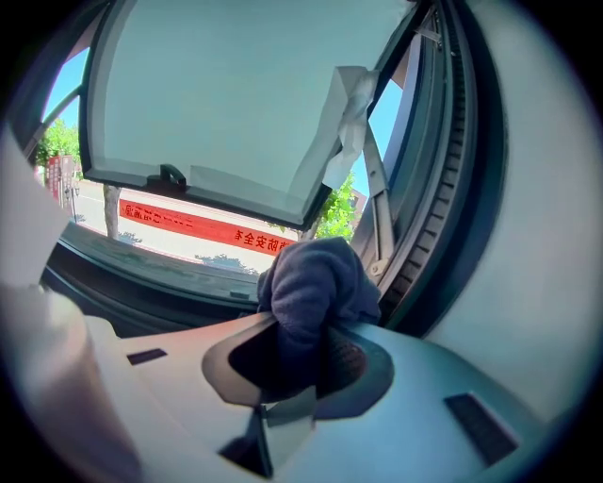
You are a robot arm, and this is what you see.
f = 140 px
Given point (292, 316) and point (260, 212), the farther one from the lens is point (260, 212).
Given point (225, 186) and point (422, 286), the farther one from the lens is point (225, 186).
Given point (258, 203) and point (332, 258), the farther one from the lens is point (258, 203).
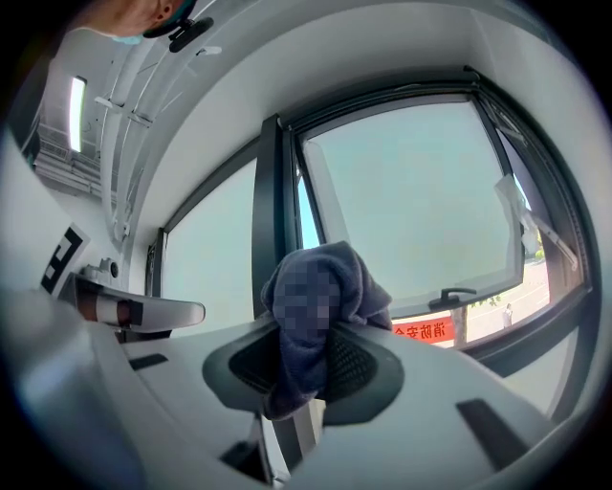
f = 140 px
Given point (280, 174) and point (178, 248), the farther one from the lens is point (178, 248).
Given point (360, 168) and point (174, 219), the farther one from the lens is point (174, 219).
